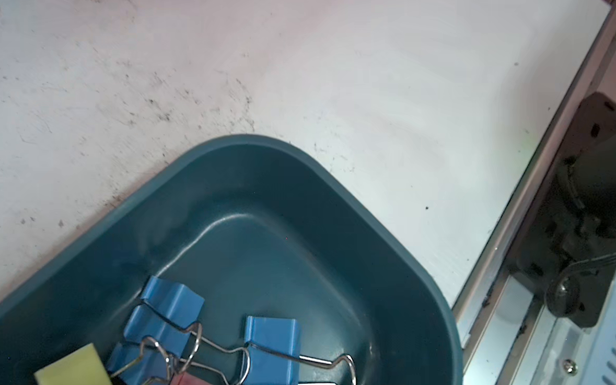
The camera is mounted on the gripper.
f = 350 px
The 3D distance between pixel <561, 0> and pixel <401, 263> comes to 14.8 in.
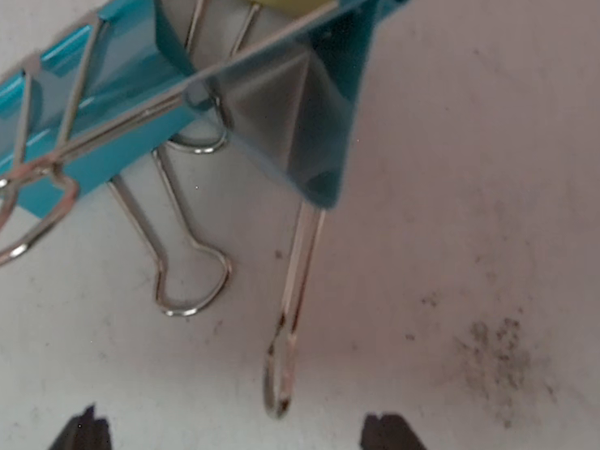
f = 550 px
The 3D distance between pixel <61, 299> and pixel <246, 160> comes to 2.3 in.
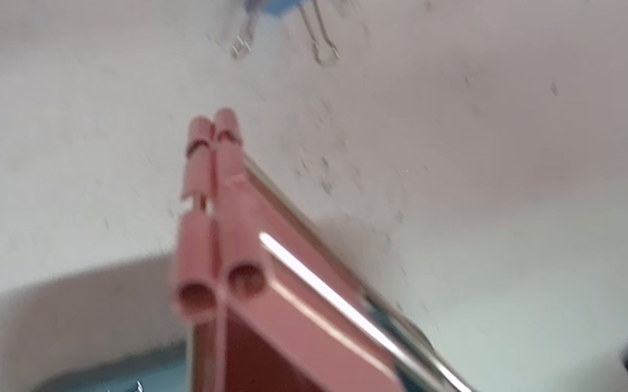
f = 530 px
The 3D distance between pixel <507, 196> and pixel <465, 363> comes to 4.6 in.
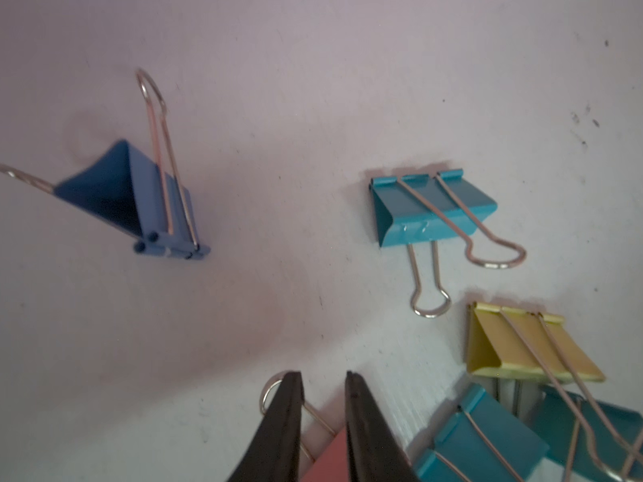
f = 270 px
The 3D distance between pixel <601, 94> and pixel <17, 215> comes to 12.9 in.
